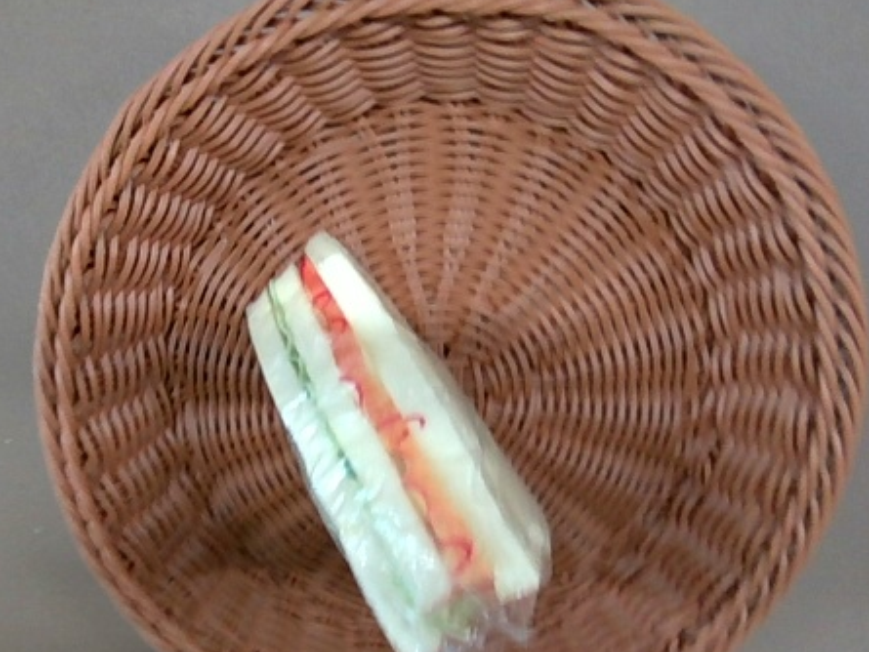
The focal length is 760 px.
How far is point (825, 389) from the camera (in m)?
0.257
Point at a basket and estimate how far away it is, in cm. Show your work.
Pixel: (682, 252)
Edges: (36, 359), (866, 359)
Apparent size = 866 - 36 = 830 px
Actual size: about 28.6 cm
Distance from the camera = focal length * actual size / apparent size = 760 * 28.6 / 830 = 26.2 cm
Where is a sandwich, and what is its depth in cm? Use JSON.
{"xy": [395, 473], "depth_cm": 23.1}
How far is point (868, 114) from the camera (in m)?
0.283
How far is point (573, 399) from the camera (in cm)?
30.9
